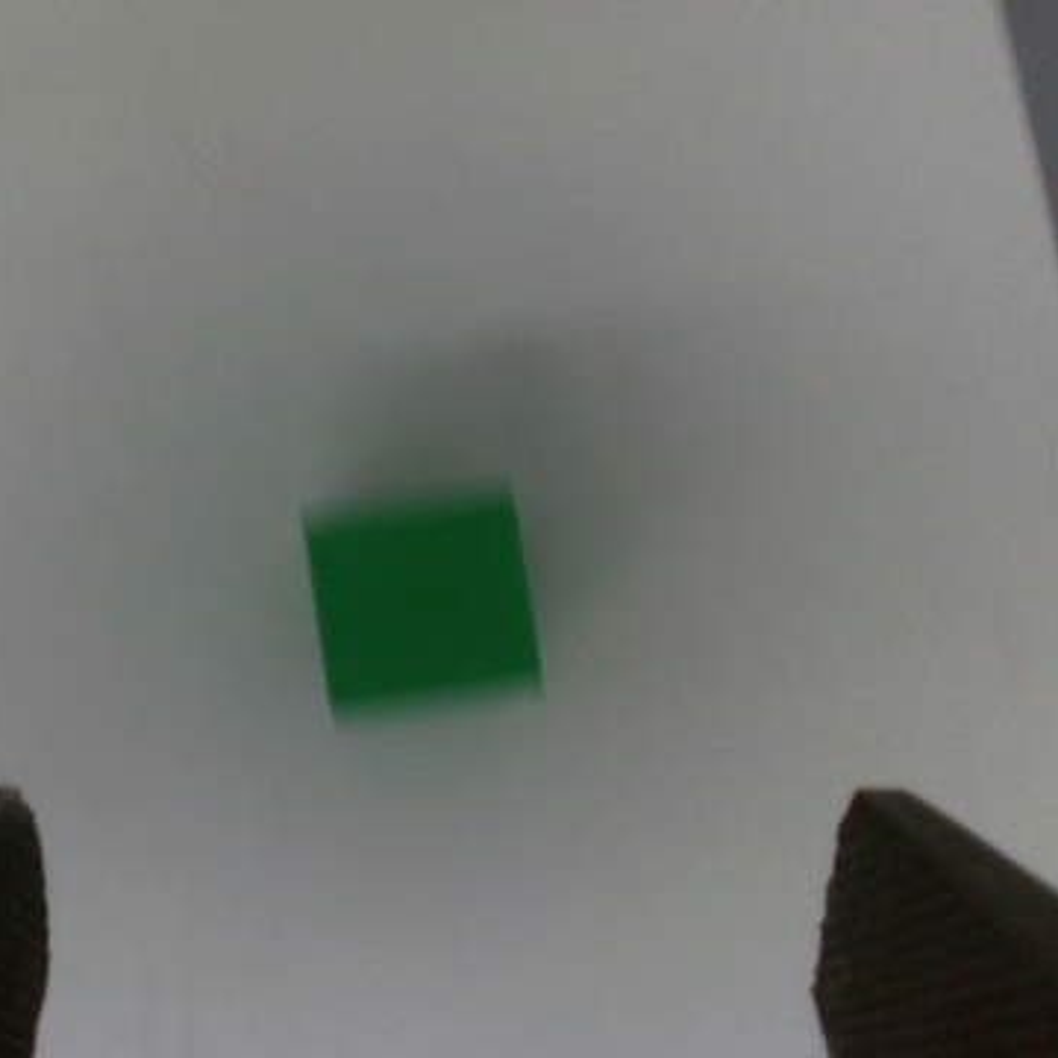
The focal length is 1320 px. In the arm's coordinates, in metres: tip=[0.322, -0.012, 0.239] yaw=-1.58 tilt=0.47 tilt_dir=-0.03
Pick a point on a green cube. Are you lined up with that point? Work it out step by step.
Green cube: pixel (421, 603)
Going straight down, the gripper lands at: (374, 765)
Error right in the picture ~ 0.010 m
Error up in the picture ~ 0.038 m
Picture right, in the arm's axes = (cos(yaw), sin(yaw)) = (cos(-1.58), sin(-1.58)) = (-0.009, -1.000)
Picture up, in the arm's axes = (-sin(yaw), cos(yaw)) = (1.000, -0.009)
Move = error right * picture right + error up * picture up = 0.010 * (-0.009, -1.000) + 0.038 * (1.000, -0.009) = (0.038, -0.010) m
Goal = tip + move = (0.322, -0.012) + (0.038, -0.010) = (0.360, -0.022) m
Length of the move = sqrt(0.038**2 + (-0.010)**2) = 0.039 m
Lined up (within 0.02 m)? 0.039 >= 0.02, so no
